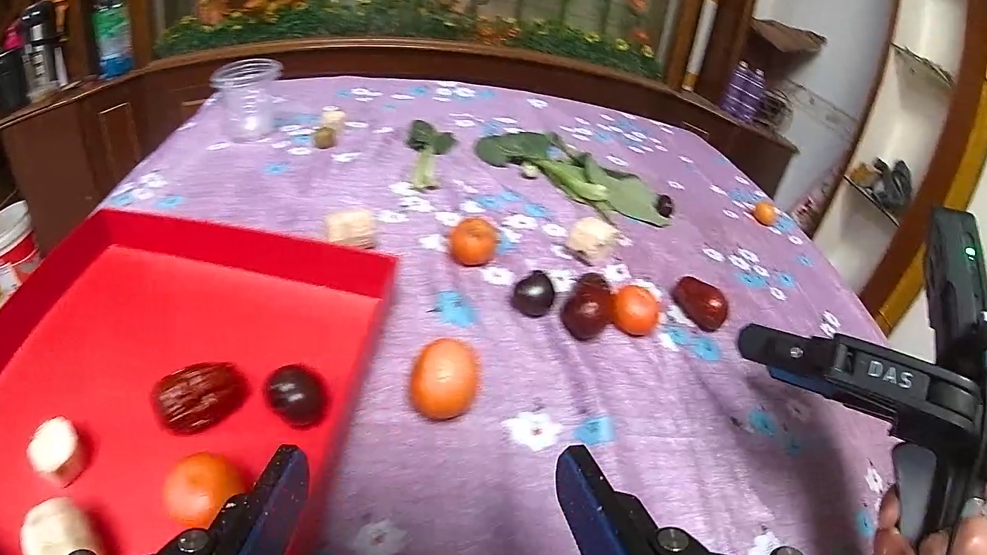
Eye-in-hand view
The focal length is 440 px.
**Question:** If the orange at (443,378) were moved slightly leftward in the frame, would it get farther from the wrinkled date in the image? Answer in JSON.
**Answer:** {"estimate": "no"}

**Question:** Someone behind the camera has a finger on the wrinkled date. Should I tell them to slide it right or left to reach the orange at (443,378)? Answer in JSON.
**Answer:** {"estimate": "right"}

